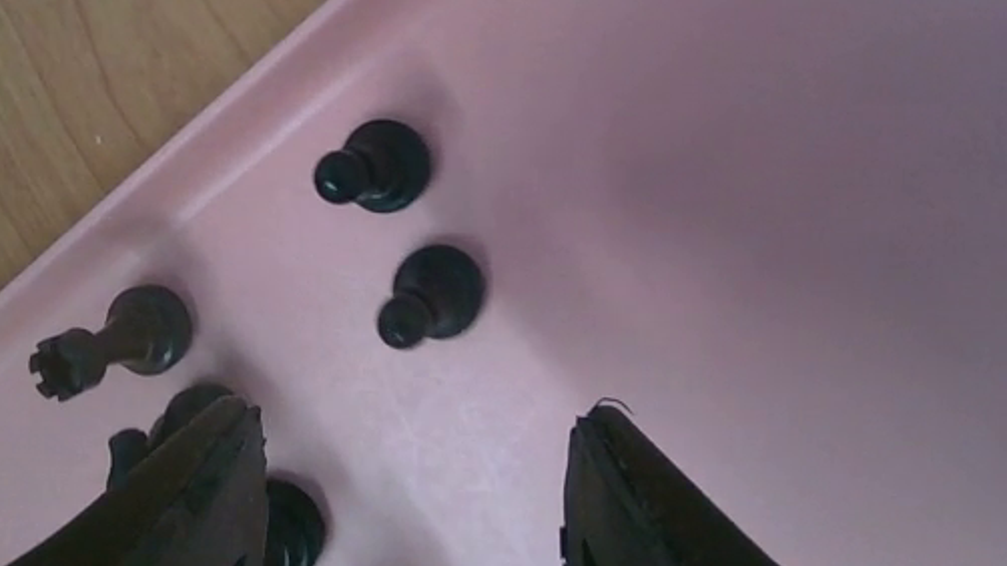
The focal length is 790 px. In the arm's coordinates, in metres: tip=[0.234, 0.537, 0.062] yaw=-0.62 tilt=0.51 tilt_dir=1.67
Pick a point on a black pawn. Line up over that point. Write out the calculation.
Black pawn: pixel (380, 169)
Going straight down, the gripper lands at: (505, 354)
Gap right in the image ≈ -0.018 m
Gap up in the image ≈ 0.032 m
Image right, in the arm's axes = (cos(yaw), sin(yaw)) = (cos(-0.62), sin(-0.62)) = (0.814, -0.581)
Image up, in the arm's axes = (-sin(yaw), cos(yaw)) = (0.581, 0.814)
Move = gap right * image right + gap up * image up = -0.018 * (0.814, -0.581) + 0.032 * (0.581, 0.814) = (0.004, 0.037) m
Target = tip + move = (0.234, 0.537) + (0.004, 0.037) = (0.238, 0.574) m
Distance to move = sqrt(0.004^2 + 0.037^2) = 0.037 m
Lined up before the move (within 0.02 m)? 0.037 >= 0.02, so no
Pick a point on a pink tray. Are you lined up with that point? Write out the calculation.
Pink tray: pixel (719, 47)
Going straight down, the gripper lands at: (505, 354)
Gap right in the image ≈ 0.032 m
Gap up in the image ≈ 0.050 m
Image right, in the arm's axes = (cos(yaw), sin(yaw)) = (cos(-0.62), sin(-0.62)) = (0.814, -0.581)
Image up, in the arm's axes = (-sin(yaw), cos(yaw)) = (0.581, 0.814)
Move = gap right * image right + gap up * image up = 0.032 * (0.814, -0.581) + 0.050 * (0.581, 0.814) = (0.055, 0.022) m
Target = tip + move = (0.234, 0.537) + (0.055, 0.022) = (0.289, 0.559) m
Distance to move = sqrt(0.055^2 + 0.022^2) = 0.059 m
Lined up (within 0.02 m)? 0.059 >= 0.02, so no
